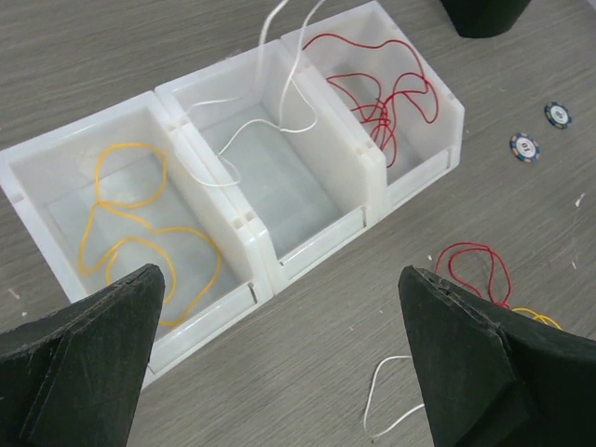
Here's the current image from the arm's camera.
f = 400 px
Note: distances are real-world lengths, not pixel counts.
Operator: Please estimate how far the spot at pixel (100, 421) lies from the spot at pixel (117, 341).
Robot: About 19 millimetres.
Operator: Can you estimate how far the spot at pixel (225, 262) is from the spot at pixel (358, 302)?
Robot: About 128 millimetres.
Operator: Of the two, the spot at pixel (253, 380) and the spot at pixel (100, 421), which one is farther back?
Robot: The spot at pixel (253, 380).
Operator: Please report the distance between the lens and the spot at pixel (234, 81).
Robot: About 347 millimetres.
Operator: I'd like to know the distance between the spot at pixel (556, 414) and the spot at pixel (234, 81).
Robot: About 336 millimetres.
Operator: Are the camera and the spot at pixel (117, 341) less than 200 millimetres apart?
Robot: Yes.
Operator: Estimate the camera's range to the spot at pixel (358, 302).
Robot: About 376 millimetres.
